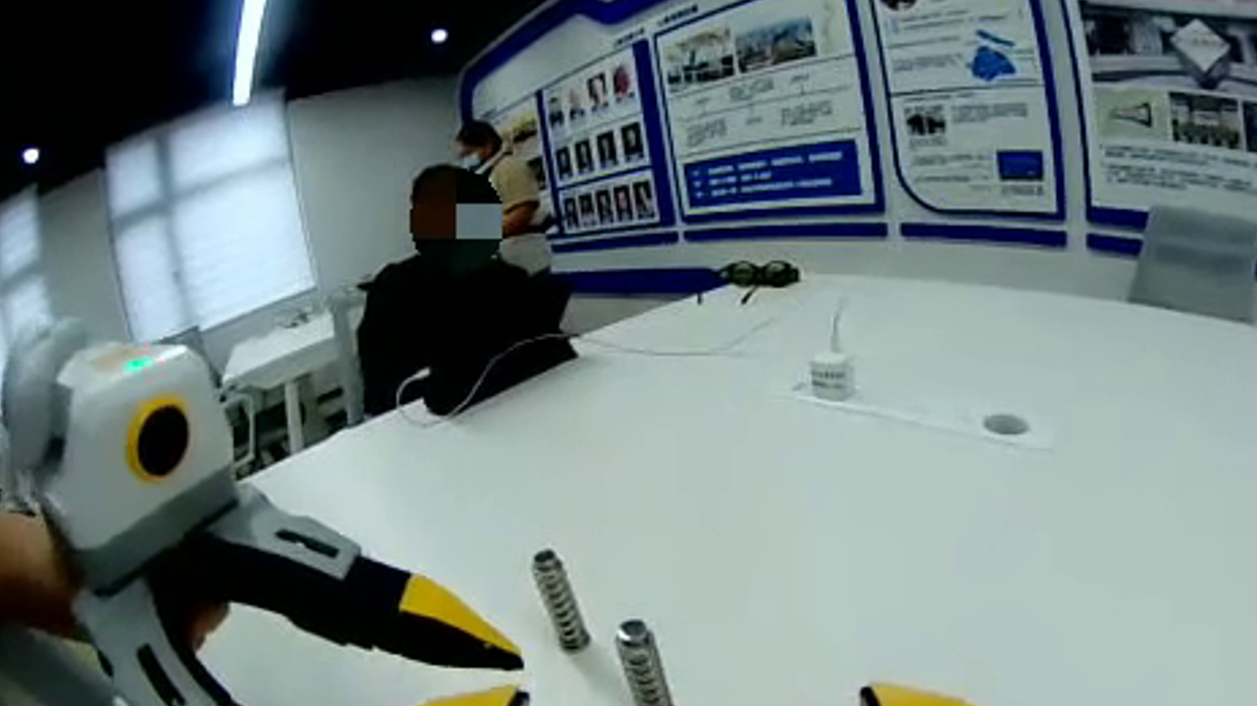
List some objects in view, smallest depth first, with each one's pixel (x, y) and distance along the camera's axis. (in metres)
1. metal spring: [549, 574], 0.257 m
2. small white bottle: [832, 376], 0.516 m
3. black glasses: [750, 275], 1.105 m
4. grey chair: [343, 338], 1.238 m
5. grey chair: [240, 408], 1.882 m

